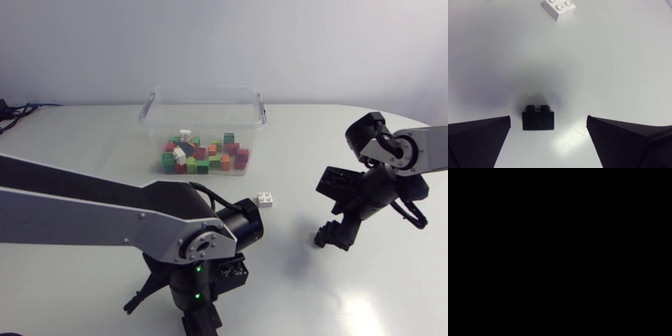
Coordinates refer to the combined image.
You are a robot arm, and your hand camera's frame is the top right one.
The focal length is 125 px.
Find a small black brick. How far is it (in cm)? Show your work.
Pixel: (537, 118)
Edge pixels: (522, 117), (554, 117)
Apparent size = 554 - 522 = 32 px
Real size ≈ 3.1 cm
Depth = focal length · real size / apparent size = 125 · 3.1 / 32 = 12.1 cm
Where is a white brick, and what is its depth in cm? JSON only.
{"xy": [559, 7], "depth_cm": 13.9}
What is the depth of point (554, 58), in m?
0.156
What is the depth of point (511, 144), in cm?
14.4
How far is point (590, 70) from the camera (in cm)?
16.1
